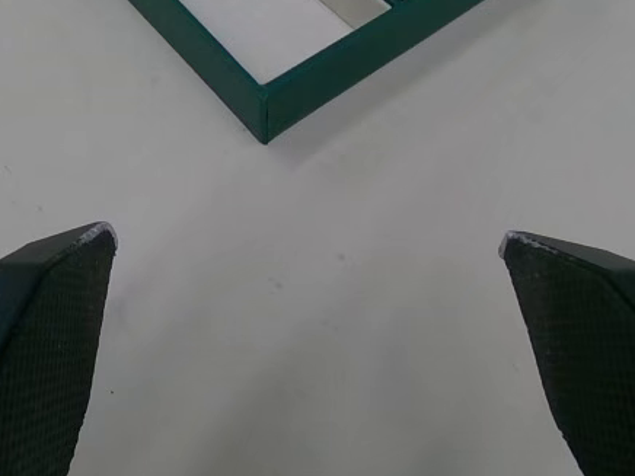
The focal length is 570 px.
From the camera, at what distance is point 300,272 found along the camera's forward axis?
0.153 metres

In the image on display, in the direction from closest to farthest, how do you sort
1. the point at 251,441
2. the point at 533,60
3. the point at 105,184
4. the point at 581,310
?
the point at 581,310
the point at 251,441
the point at 105,184
the point at 533,60

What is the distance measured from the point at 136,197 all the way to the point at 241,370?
5.8cm

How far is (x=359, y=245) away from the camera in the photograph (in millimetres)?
157

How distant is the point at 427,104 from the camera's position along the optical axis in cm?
17.9

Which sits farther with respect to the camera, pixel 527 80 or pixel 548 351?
pixel 527 80

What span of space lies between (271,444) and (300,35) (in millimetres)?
125

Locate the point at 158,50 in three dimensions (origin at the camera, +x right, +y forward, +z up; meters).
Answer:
(-0.053, 0.183, 0.062)

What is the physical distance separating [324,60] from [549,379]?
0.103 metres

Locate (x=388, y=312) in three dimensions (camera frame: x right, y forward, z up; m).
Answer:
(0.017, 0.148, -0.019)

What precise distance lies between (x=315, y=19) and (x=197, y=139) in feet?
0.194

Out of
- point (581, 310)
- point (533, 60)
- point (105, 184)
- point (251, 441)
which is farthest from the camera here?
point (533, 60)

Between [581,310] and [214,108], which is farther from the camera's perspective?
[214,108]

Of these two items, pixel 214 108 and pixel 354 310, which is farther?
pixel 214 108

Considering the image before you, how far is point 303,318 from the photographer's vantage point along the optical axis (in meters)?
0.147

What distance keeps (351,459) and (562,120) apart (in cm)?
11.9

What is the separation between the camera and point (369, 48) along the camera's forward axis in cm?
17.1

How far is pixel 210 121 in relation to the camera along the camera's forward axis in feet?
0.566

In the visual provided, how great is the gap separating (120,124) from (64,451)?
0.116 meters

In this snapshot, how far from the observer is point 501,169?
17.1 cm

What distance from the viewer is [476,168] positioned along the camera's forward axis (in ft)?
0.558

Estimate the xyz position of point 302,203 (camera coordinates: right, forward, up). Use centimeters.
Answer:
(-0.5, 16.2, 1.0)

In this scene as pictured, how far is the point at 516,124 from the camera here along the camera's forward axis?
0.178m
